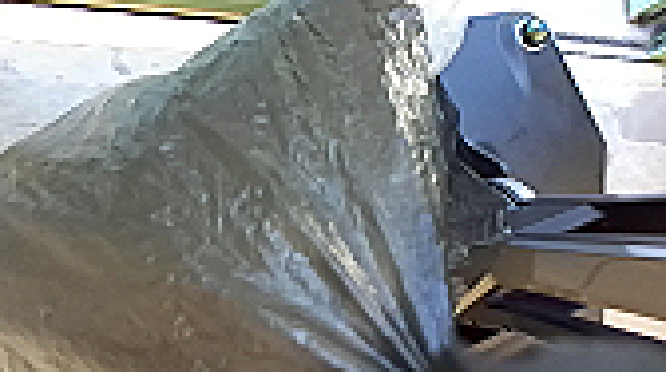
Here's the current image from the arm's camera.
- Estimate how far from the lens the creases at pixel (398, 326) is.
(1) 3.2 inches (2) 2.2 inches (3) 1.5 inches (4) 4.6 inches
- 4
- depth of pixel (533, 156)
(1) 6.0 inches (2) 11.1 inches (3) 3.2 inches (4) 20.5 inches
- 4
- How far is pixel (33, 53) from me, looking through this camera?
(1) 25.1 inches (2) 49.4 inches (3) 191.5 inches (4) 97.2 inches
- 1
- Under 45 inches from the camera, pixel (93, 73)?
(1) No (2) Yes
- 2
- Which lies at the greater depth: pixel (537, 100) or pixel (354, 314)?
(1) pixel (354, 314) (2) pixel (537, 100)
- 2
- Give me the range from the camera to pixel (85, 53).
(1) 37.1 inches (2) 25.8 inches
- 2
